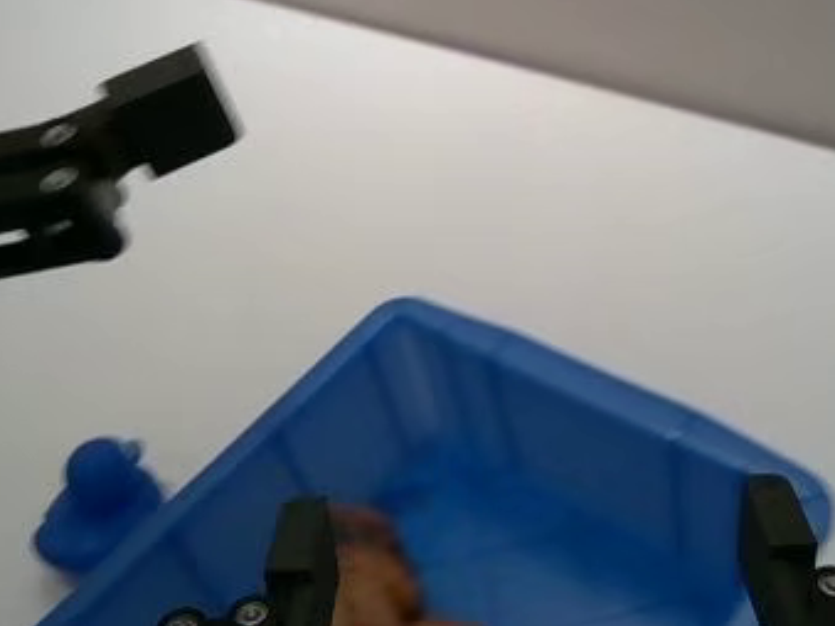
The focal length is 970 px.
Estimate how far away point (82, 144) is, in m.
0.162
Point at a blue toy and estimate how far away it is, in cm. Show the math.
Position in the image: (109, 494)
Endpoints: (36, 551), (141, 455)
Size in the image = √((141 - 36)² + (551 - 455)²) = 142 px
Real size ≈ 5.4 cm
Depth = focal length · real size / size in the image = 970 · 5.4 / 142 = 36.9 cm
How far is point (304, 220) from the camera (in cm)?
53.9
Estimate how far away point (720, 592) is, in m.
0.336
